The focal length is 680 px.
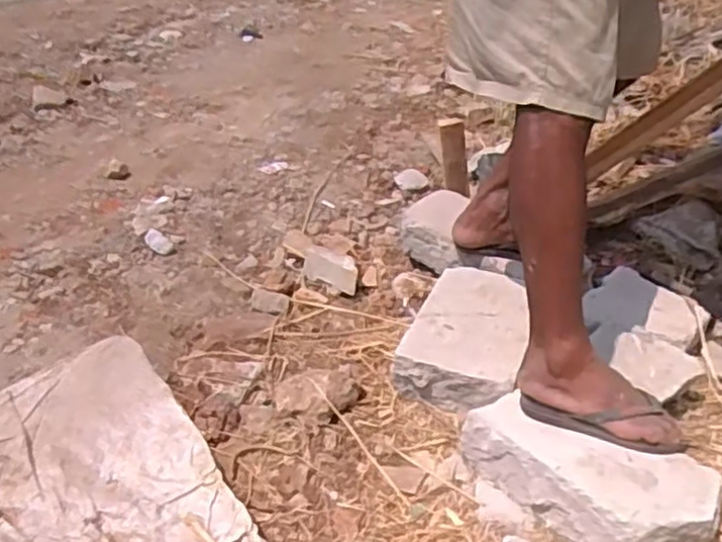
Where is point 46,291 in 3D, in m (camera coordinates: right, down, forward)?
(-0.695, 0.046, 1.486)

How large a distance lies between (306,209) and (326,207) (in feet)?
0.190

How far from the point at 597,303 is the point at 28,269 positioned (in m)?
1.264

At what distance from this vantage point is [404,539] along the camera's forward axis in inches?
36.37

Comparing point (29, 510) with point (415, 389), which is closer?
point (29, 510)

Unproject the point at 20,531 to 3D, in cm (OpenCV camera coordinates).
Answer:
(-46.8, 35.8, 92.1)

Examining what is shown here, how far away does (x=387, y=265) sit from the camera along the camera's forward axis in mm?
1635

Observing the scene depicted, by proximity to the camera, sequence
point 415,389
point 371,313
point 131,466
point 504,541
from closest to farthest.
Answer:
point 504,541 < point 131,466 < point 415,389 < point 371,313

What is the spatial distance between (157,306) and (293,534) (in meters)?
0.677

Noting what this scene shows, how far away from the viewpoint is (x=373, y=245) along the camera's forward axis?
172.8cm

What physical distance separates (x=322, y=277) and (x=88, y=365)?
53.7cm

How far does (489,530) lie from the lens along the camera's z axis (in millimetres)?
939

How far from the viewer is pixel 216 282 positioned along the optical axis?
1.547 meters

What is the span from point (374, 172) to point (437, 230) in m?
0.664

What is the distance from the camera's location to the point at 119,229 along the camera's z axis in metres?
1.783

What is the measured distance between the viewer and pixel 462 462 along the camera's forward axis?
3.462 ft

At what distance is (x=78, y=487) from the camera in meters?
0.984

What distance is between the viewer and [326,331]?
1382mm

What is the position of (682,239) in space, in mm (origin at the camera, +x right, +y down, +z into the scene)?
(761, -76, 1656)

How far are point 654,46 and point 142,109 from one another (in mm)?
2017

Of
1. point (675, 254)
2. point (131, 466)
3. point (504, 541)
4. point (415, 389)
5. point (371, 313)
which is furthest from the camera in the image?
point (675, 254)

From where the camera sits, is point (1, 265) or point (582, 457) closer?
point (582, 457)

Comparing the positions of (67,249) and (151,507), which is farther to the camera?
(67,249)
